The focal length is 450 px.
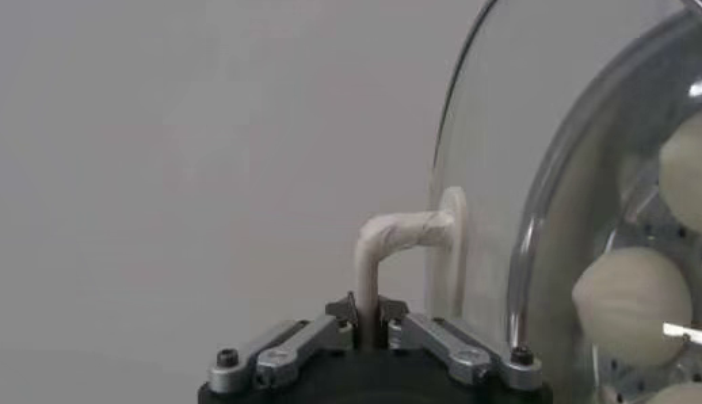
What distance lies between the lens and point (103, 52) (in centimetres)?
50.1

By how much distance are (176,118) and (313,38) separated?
18.4 cm

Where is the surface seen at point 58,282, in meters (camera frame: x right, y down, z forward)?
(-0.338, 0.093, 0.502)

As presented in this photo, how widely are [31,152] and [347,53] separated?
1.250ft

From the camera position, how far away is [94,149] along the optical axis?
50.2 centimetres

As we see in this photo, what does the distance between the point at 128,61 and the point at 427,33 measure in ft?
1.147

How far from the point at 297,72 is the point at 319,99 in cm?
4.0

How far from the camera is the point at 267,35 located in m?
0.514

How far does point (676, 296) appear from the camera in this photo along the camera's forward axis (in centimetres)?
27.0

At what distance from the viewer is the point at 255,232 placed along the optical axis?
51.8 cm

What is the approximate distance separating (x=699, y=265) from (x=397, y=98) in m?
0.336

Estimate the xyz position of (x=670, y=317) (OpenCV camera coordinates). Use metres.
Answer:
(0.188, 0.068, 0.266)

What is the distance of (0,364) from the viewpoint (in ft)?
1.633

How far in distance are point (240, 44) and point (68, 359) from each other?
1.371 ft

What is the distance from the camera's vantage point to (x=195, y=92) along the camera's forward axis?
509 mm

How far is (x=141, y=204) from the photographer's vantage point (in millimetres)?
507

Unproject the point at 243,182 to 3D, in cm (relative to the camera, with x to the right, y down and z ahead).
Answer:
(-12.6, -2.3, 51.5)

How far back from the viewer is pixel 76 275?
1.651 ft
